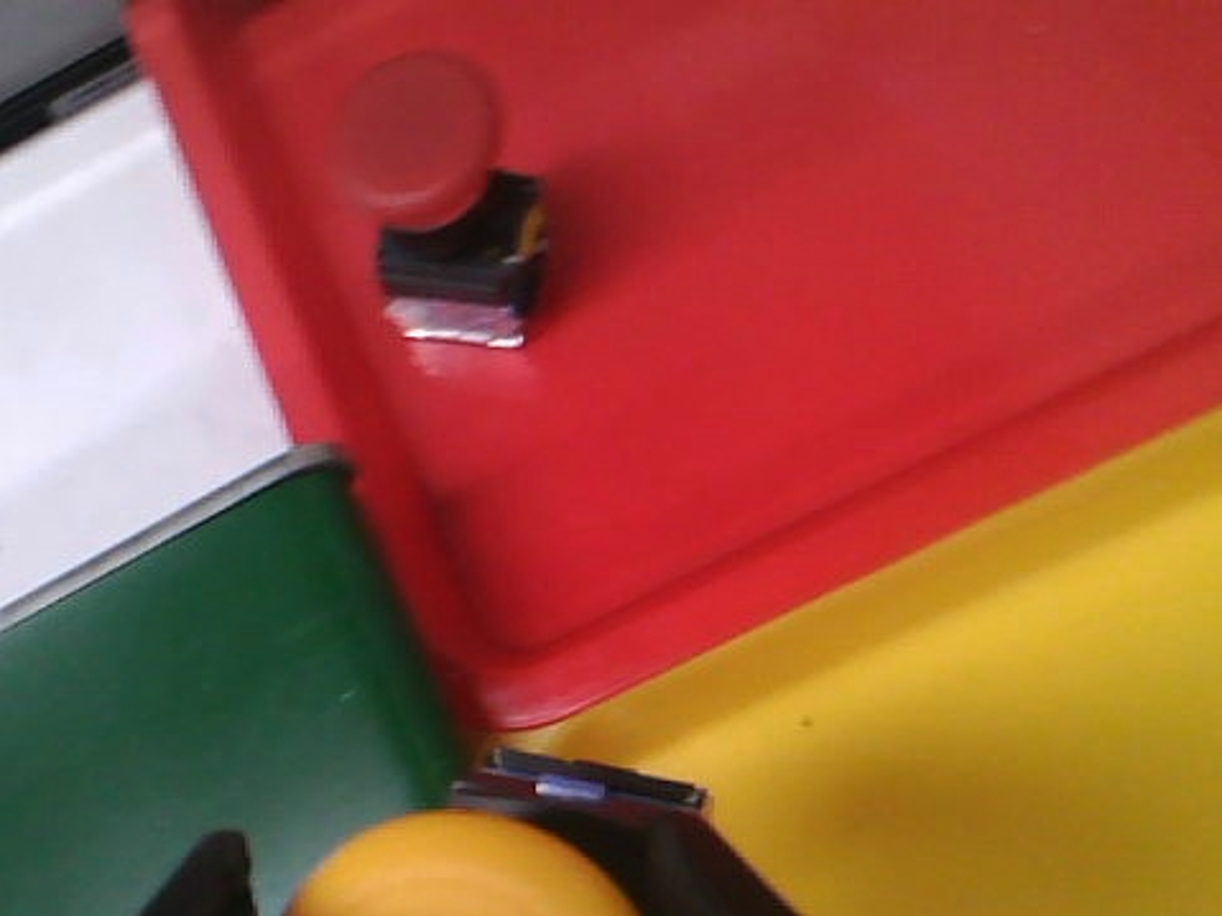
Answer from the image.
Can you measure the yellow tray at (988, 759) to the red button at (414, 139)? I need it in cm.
Approximately 18.5 cm
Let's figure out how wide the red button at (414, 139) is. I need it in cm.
Approximately 3.5 cm
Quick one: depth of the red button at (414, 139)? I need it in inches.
Approximately 10.5 in
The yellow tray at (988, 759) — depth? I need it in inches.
Approximately 11.1 in
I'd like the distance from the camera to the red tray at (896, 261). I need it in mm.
Approximately 314 mm
